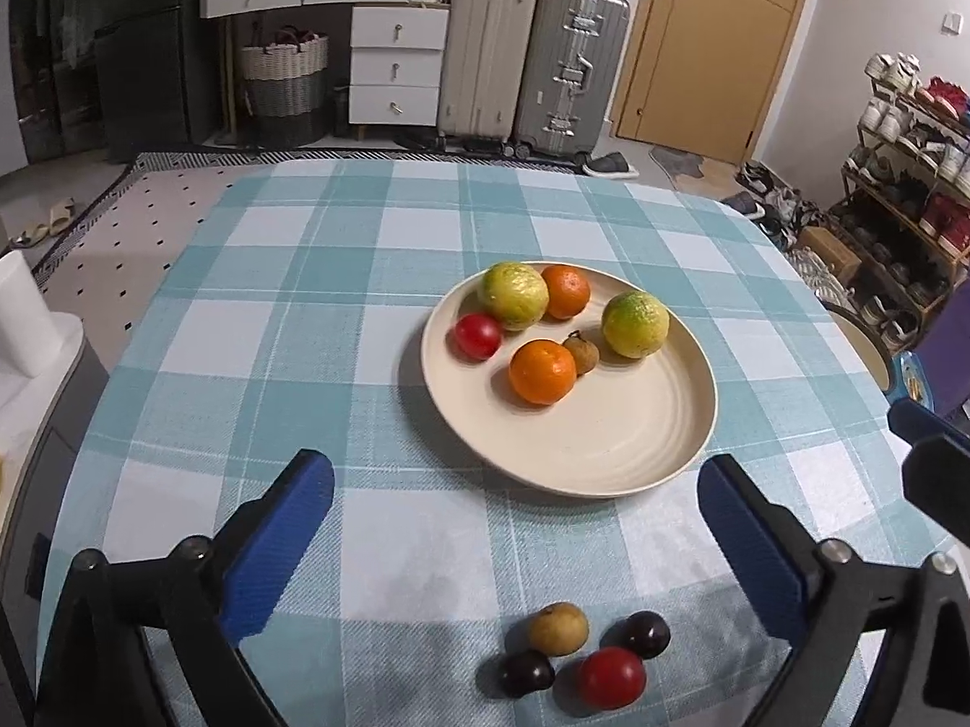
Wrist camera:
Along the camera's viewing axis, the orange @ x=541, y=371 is 26.1 cm out.
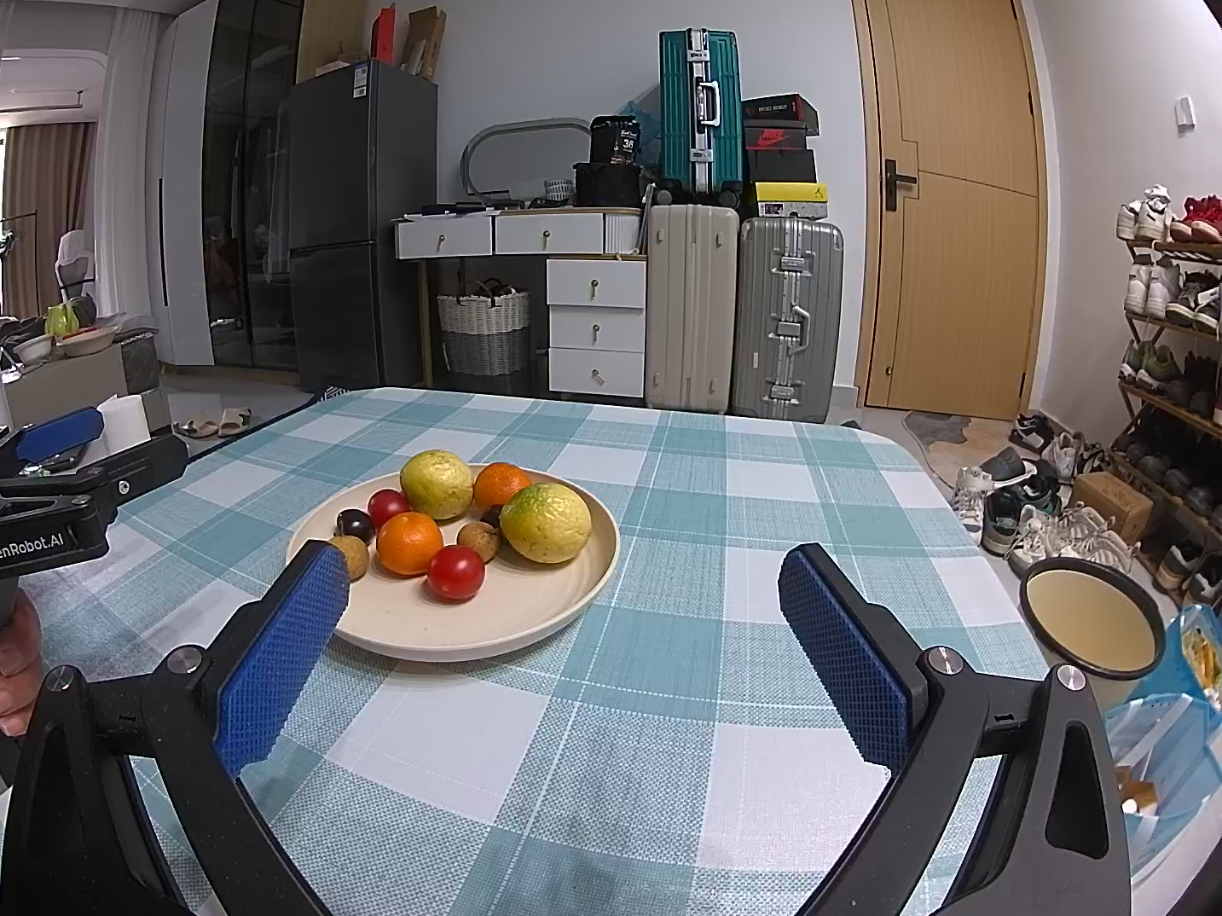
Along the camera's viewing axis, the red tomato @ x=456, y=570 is 26.5 cm out.
